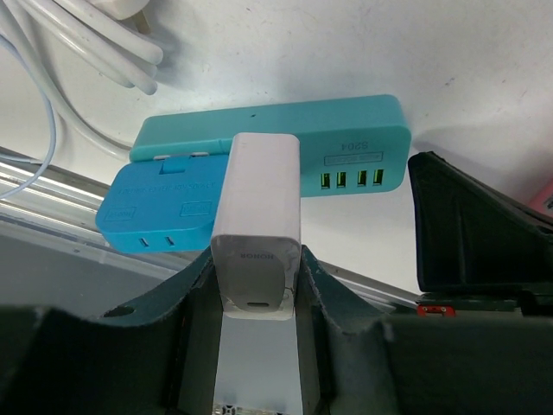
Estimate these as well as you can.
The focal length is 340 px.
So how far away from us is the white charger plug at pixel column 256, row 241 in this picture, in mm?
~108mm
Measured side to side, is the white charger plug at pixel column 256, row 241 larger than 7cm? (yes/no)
No
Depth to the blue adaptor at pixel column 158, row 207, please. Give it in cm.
~16.1cm
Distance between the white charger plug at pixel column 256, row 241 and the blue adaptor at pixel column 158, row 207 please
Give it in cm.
~7.3cm
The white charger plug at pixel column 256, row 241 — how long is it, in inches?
~2.9in
